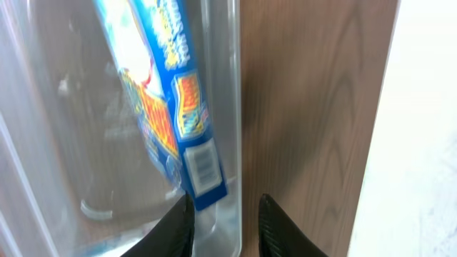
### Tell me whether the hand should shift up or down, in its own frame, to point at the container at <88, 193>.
down

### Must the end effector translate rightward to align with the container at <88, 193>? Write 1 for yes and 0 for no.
0

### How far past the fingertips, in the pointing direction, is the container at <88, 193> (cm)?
9.8

